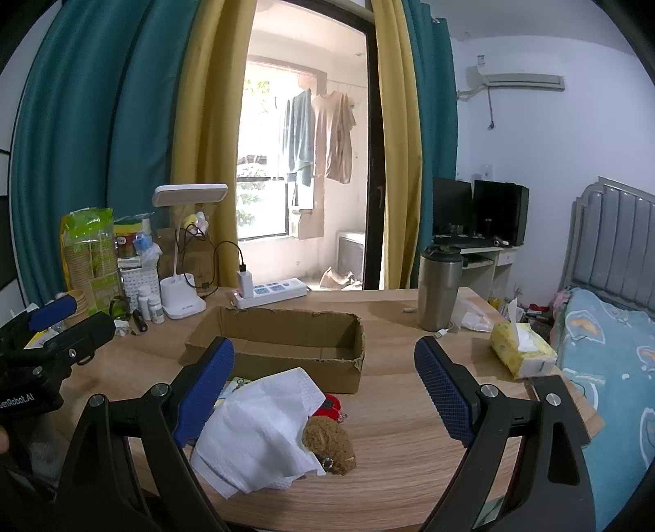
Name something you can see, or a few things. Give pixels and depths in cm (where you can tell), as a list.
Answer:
- brown plush toy (330, 444): 19.8 cm
- cloth (262, 426): 19.9 cm
- box (283, 348): 42.4 cm
- bed (610, 368)
- steel tumbler (438, 287): 43.8 cm

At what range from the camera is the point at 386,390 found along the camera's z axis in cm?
32.6

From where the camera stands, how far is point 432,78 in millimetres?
1225

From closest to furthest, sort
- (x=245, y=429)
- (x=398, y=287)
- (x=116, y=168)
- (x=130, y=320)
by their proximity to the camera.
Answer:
(x=245, y=429) → (x=130, y=320) → (x=116, y=168) → (x=398, y=287)

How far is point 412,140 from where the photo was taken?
101.3cm

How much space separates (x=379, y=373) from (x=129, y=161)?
0.862 m

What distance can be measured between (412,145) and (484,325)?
35.32 inches

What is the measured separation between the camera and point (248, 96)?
1.589m

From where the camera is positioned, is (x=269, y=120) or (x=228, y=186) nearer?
(x=228, y=186)

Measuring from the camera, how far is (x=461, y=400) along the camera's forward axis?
6.6 cm

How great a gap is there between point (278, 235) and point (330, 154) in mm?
1127

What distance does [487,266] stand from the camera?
1.428 m

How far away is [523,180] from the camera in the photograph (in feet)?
4.756

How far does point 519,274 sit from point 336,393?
205.1 centimetres

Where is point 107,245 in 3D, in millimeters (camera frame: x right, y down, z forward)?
(-492, -50, 414)

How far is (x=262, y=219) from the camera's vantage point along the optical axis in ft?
8.170

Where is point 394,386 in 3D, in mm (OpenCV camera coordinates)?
(104, 174, 333)

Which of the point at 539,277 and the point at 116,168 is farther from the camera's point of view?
the point at 539,277
